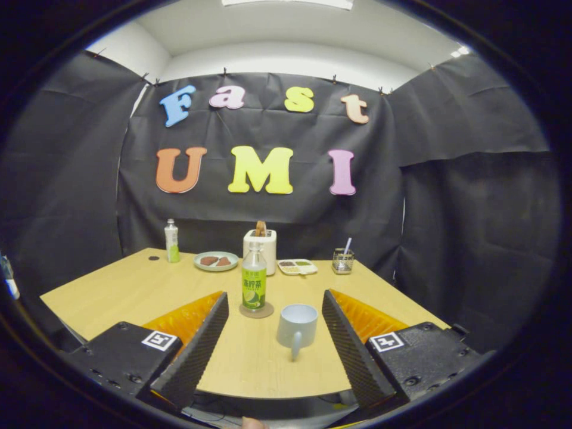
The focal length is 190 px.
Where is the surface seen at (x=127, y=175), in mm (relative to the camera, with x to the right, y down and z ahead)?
(-958, -282, 838)

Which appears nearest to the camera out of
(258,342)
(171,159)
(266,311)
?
(258,342)

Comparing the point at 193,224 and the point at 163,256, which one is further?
the point at 193,224

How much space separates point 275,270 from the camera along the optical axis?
76.8 centimetres

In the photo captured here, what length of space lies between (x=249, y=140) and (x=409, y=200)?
1.064 m

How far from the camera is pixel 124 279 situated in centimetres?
43.8

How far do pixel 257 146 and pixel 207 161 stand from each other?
29.9 cm

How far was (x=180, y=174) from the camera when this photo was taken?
94.1cm

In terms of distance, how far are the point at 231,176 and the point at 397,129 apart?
1.172 m

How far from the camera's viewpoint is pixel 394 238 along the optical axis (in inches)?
42.70

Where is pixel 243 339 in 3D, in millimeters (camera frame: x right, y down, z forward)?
(-86, 300, 312)

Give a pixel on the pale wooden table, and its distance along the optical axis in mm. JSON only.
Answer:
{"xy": [130, 292], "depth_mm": 368}

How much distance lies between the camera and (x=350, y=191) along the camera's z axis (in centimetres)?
106.5

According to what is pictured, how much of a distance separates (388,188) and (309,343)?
110.2 centimetres

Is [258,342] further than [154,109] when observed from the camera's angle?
No

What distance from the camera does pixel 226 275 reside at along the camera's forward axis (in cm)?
66.3

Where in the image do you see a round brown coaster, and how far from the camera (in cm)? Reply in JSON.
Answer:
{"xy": [257, 313], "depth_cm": 42.3}

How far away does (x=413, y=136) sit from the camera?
0.908 meters

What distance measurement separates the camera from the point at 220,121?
97.9 cm
